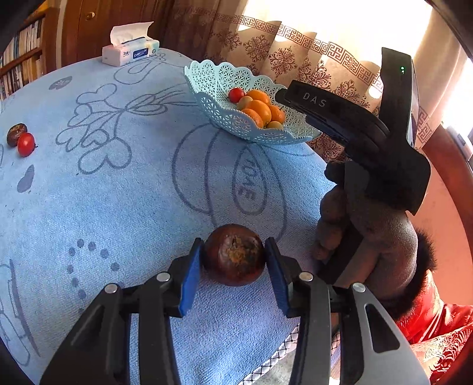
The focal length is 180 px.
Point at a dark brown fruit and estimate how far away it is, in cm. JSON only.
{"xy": [234, 258], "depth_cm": 9.9}
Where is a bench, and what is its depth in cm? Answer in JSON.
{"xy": [118, 207], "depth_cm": 13.0}
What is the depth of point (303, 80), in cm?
49.8
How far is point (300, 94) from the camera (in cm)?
11.7
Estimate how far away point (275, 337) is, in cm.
10.7
